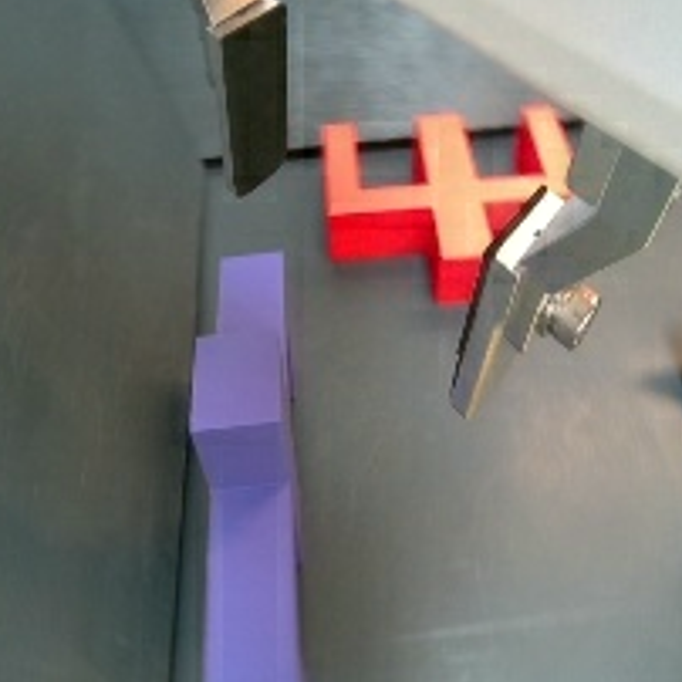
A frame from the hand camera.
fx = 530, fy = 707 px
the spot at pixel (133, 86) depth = 14.0 inches
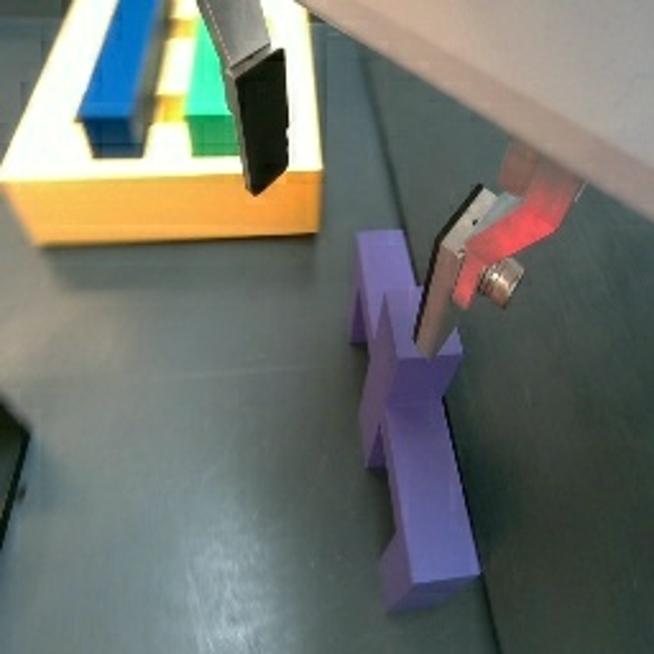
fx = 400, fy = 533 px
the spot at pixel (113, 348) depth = 11.2 inches
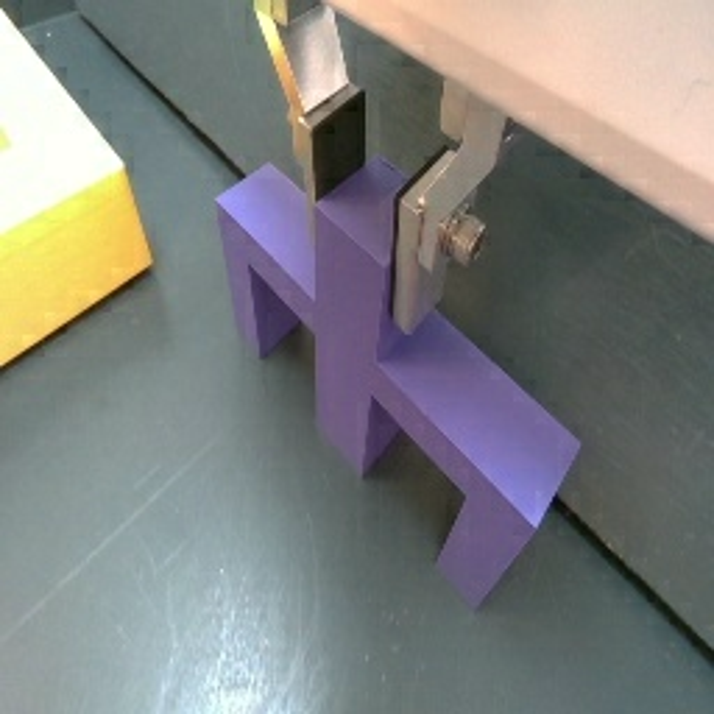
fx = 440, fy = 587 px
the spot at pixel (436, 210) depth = 4.4 inches
